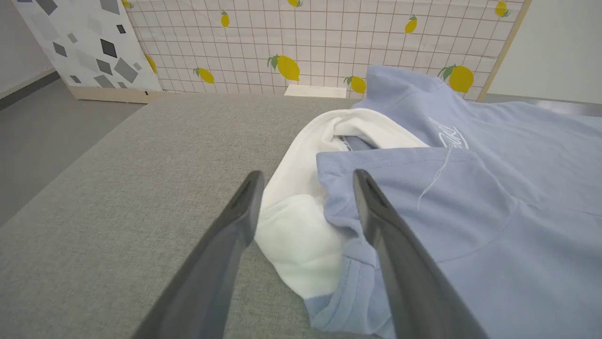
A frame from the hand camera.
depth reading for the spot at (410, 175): 7.4 inches
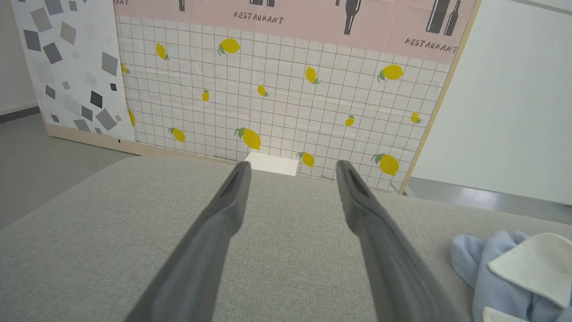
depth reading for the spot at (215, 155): 40.0 inches
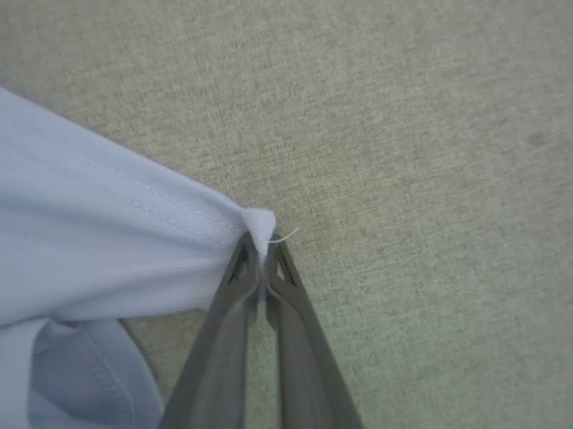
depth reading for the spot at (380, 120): 4.0 inches
